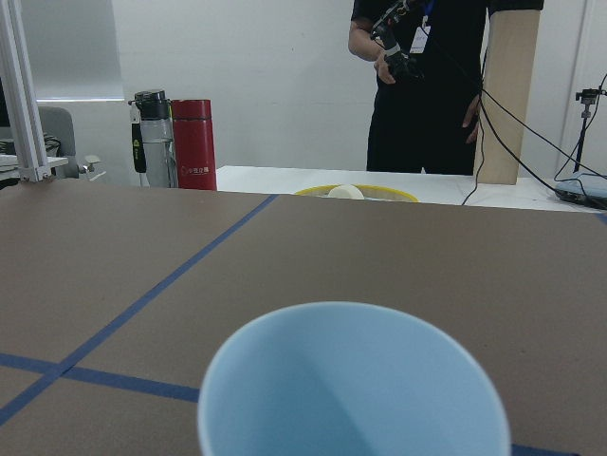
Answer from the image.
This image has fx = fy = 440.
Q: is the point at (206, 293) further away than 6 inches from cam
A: yes
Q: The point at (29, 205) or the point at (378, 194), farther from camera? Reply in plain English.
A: The more distant is the point at (378, 194).
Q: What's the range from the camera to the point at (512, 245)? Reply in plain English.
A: The depth is 16.9 inches.
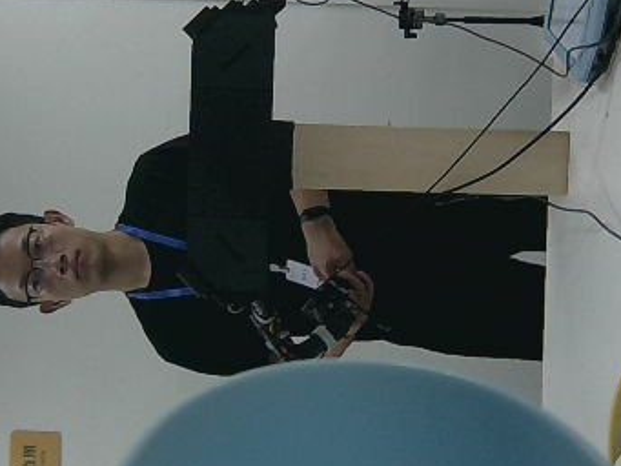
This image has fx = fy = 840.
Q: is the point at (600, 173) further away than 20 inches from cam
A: yes
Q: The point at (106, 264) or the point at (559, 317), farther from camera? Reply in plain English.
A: The more distant is the point at (106, 264).
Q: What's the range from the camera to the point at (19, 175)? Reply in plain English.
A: The depth is 98.4 inches.
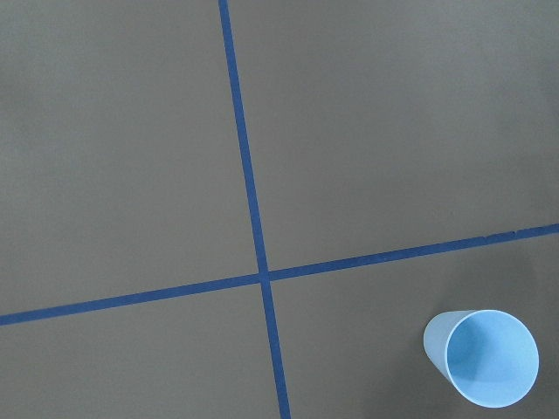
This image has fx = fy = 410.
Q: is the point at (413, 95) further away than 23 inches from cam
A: no
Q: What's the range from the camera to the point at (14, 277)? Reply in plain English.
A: The depth is 16.7 inches.
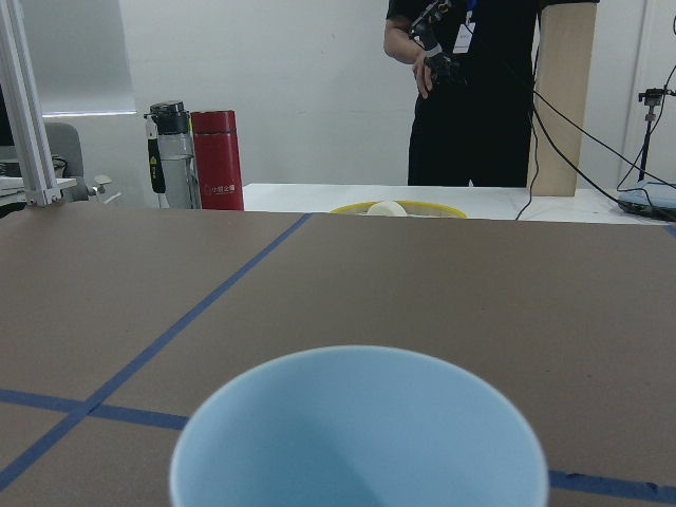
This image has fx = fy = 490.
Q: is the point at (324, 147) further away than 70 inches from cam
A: yes
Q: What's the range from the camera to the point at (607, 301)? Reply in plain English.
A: The depth is 14.2 inches.
